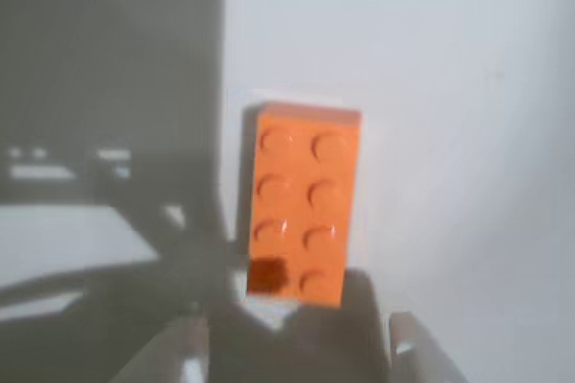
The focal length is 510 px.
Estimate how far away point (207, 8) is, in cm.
11.3
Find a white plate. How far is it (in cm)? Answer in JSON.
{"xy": [559, 53], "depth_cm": 10.2}
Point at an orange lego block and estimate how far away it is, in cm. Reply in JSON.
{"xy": [306, 206], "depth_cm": 10.2}
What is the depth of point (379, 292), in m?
0.11
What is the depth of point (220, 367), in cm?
11.3
